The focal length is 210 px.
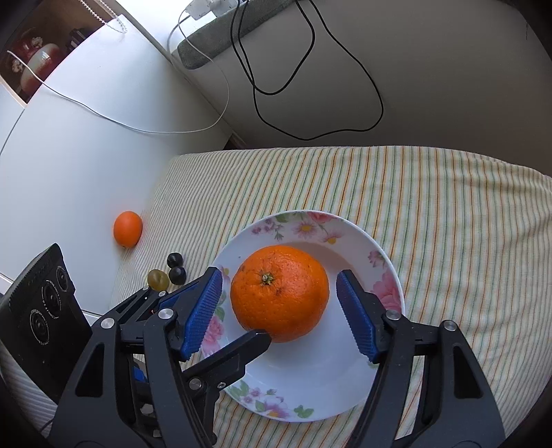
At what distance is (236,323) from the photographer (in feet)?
0.60

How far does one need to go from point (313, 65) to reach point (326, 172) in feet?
0.76

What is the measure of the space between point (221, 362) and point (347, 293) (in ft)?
0.24

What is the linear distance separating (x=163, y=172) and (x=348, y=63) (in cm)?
44.2

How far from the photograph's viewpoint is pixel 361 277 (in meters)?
0.14

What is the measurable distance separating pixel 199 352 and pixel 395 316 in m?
0.21

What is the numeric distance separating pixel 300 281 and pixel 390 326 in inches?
2.76

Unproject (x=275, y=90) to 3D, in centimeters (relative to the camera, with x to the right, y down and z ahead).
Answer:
(-0.1, -26.2, 38.5)

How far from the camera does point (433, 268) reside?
133 millimetres

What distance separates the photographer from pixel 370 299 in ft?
0.28

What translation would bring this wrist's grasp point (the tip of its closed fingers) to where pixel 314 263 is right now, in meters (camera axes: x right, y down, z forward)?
(0.025, -0.005, 0.011)

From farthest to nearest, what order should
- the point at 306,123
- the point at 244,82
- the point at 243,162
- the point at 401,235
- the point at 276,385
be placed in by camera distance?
the point at 306,123, the point at 244,82, the point at 243,162, the point at 401,235, the point at 276,385

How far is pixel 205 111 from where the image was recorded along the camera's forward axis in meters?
0.51

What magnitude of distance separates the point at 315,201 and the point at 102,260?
0.45 meters

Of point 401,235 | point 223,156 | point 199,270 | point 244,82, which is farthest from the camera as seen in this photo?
point 244,82

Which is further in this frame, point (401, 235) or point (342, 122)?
point (342, 122)

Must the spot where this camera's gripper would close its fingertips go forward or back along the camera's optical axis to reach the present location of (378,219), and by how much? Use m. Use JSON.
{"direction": "forward", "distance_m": 0.047}

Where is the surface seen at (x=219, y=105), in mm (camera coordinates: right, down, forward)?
(-147, -293, 487)

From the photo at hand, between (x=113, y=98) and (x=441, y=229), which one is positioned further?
(x=113, y=98)

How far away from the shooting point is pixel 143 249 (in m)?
0.34

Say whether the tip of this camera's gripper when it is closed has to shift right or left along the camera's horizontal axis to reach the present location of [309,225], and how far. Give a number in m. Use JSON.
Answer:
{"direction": "right", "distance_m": 0.027}

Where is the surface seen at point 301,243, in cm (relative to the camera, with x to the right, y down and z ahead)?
(2.2, 2.2, 18.1)

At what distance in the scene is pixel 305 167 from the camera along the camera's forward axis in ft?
0.79

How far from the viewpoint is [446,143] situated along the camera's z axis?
314 mm

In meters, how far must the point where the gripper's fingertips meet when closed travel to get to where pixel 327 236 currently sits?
0.06

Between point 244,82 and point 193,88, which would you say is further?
point 193,88

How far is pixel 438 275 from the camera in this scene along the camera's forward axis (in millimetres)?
129
